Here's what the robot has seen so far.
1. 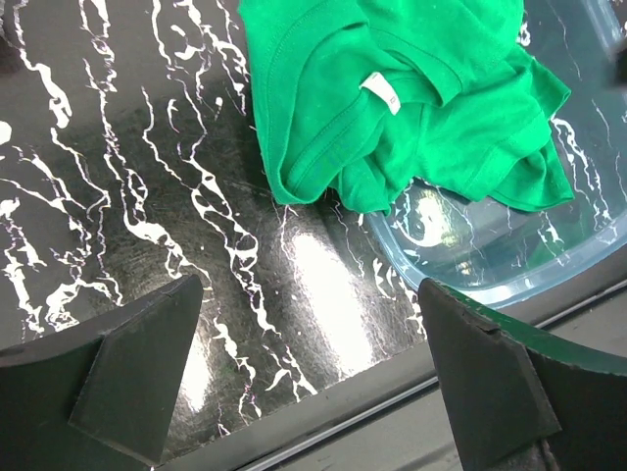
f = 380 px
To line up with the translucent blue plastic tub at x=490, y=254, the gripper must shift right.
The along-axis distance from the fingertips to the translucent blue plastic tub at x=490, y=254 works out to 0.138 meters.
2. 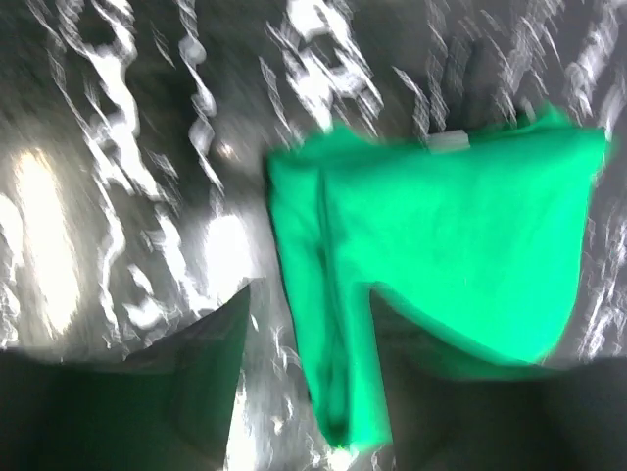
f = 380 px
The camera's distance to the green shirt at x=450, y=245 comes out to 0.231 meters.
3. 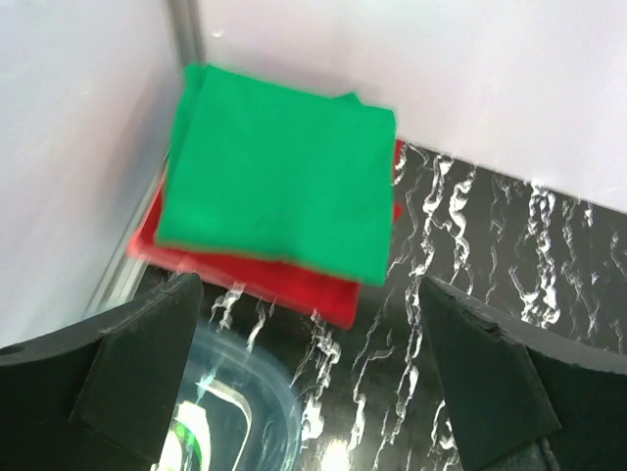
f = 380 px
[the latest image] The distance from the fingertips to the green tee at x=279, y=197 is 0.228 meters.
